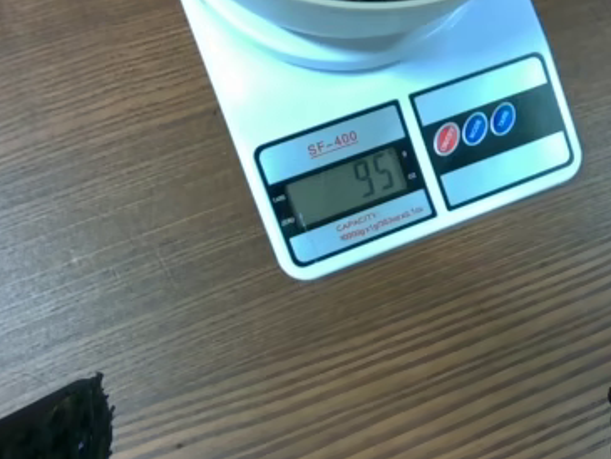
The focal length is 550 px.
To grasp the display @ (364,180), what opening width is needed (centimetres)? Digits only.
2.0
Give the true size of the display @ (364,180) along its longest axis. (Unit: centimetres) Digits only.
5.1
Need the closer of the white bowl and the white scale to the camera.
white bowl
